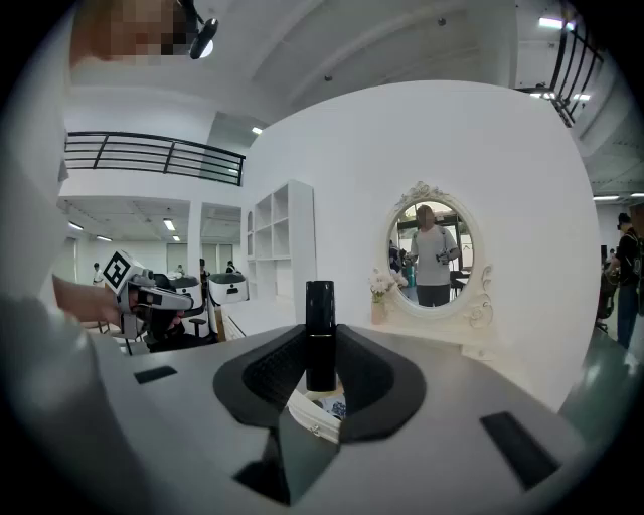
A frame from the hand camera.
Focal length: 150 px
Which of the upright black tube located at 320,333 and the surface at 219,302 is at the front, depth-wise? The upright black tube located at 320,333.
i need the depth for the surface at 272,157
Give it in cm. About 193.8 cm.
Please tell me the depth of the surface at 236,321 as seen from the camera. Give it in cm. About 113.5 cm.
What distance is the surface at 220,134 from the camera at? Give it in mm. About 2978 mm.
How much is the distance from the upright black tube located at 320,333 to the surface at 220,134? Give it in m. About 5.101 m.
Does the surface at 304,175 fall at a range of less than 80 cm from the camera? No.
